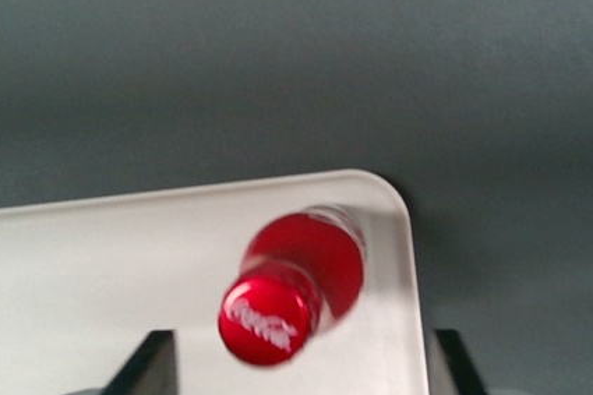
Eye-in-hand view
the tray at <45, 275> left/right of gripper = left
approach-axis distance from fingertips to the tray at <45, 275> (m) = 0.172
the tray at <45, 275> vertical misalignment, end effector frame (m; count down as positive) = 0.038
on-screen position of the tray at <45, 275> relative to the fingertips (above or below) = above
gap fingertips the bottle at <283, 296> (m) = 0.020
